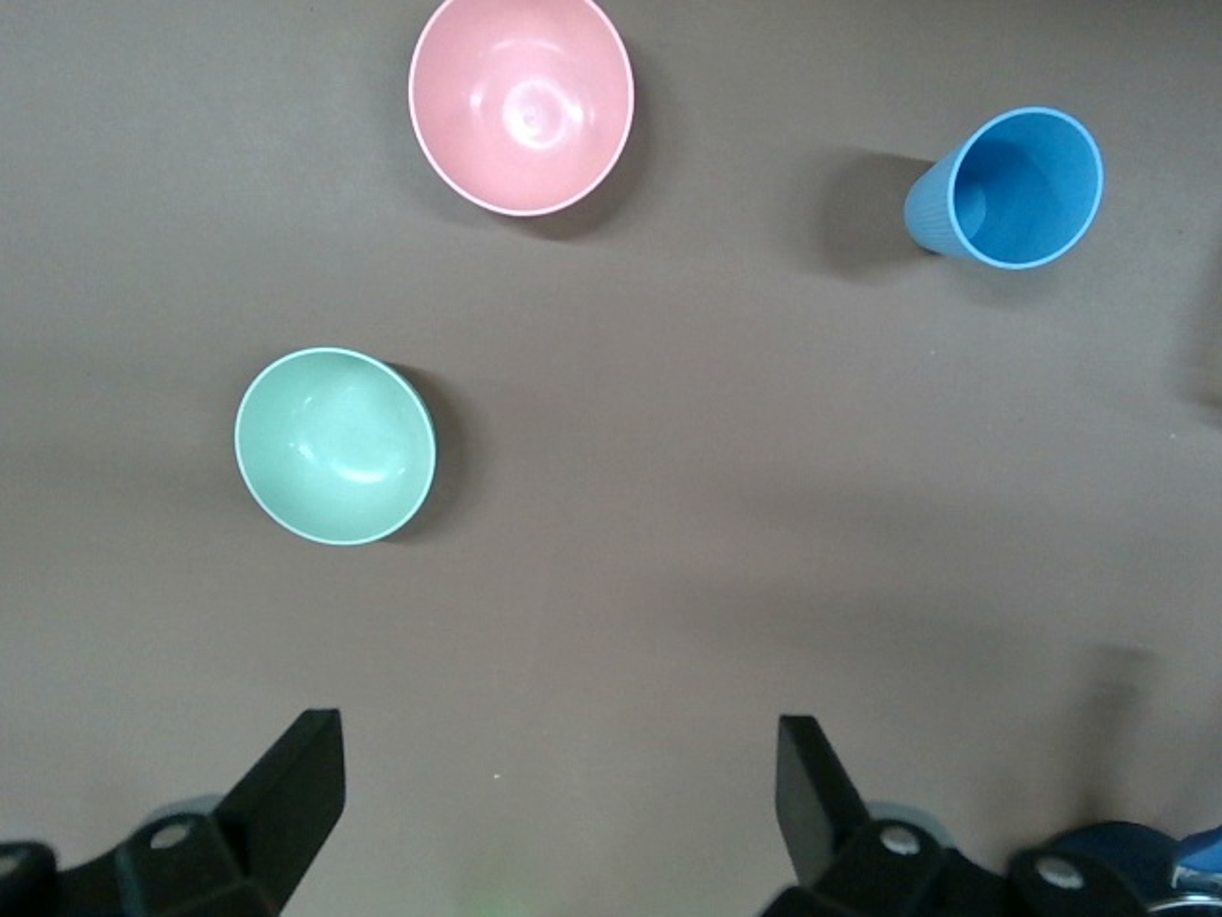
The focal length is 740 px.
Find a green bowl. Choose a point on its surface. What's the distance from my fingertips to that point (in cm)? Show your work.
Where the fingertips would meet: pixel (567, 730), depth ≈ 16.4 cm
Green bowl: pixel (333, 430), depth ≈ 54.1 cm
Ahead = object depth - fingertip depth = 54.1 - 16.4 = 37.7 cm
Right of the fingertips ≈ -19.7 cm
Down from the fingertips ≈ -8.2 cm
Distance = √(ahead² + right² + down²) = √(37.7² + (-19.7)² + (-8.2)²) = 43.3 cm
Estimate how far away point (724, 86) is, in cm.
48.7
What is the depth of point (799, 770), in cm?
12.9
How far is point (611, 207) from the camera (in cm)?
50.6
